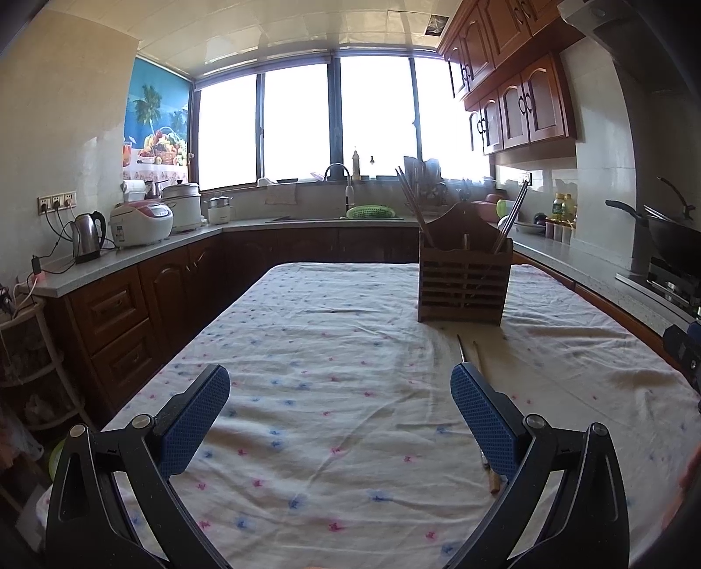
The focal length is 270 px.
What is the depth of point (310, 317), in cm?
42.9
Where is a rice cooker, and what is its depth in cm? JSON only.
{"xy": [181, 196], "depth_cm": 136.5}
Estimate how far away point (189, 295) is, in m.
1.220
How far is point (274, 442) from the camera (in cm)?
19.4
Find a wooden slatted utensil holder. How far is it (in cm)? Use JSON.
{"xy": [463, 279], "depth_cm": 37.0}
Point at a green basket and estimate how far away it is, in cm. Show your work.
Position in the image: (361, 212)
Endpoints: (347, 212), (394, 212)
Span in pixels = 394 - 347 = 47 px
True span ≈ 28.1 cm
Depth = focal length * true span / span in pixels = 270 * 28.1 / 47 = 161.4 cm
